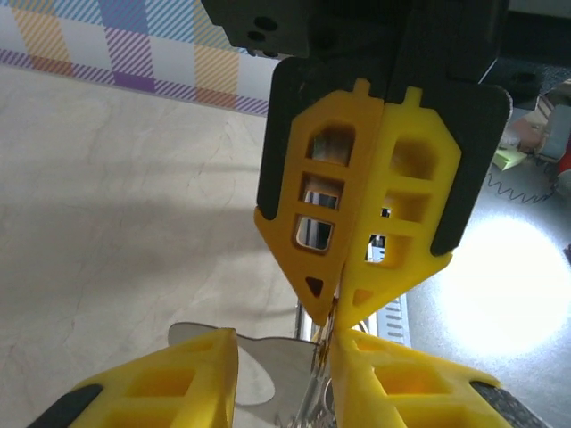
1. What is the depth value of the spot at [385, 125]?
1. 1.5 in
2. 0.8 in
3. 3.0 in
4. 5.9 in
3
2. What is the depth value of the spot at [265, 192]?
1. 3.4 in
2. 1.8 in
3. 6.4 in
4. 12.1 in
1
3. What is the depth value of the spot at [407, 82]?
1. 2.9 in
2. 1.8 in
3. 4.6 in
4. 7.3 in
1
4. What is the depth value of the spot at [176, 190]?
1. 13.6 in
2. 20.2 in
2
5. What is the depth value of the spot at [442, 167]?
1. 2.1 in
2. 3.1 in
2
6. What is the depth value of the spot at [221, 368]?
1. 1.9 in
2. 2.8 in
2
